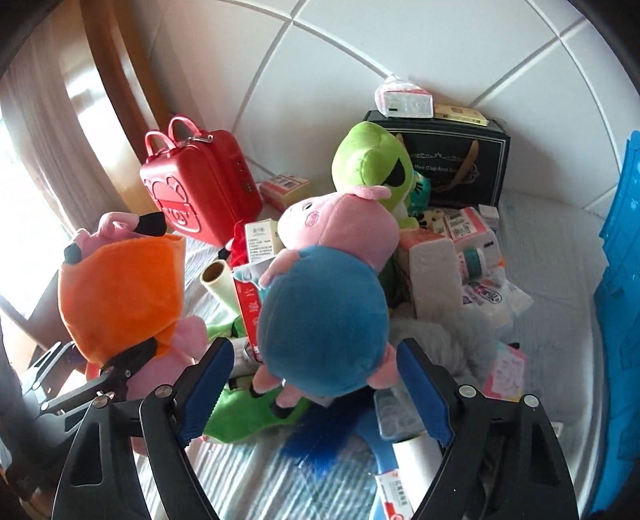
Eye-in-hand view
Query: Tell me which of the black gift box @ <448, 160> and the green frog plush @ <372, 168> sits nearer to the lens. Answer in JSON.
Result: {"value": "green frog plush"}
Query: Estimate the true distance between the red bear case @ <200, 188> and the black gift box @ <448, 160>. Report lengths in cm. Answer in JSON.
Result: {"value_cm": 46.0}
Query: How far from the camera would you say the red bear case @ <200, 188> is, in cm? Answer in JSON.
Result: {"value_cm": 38.5}
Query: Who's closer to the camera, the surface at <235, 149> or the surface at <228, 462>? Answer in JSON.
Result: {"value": "surface at <228, 462>"}
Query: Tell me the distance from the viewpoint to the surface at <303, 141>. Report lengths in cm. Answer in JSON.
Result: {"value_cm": 58.5}
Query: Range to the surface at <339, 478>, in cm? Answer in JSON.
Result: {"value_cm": 20.5}
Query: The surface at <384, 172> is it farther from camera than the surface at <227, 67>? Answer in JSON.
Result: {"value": false}
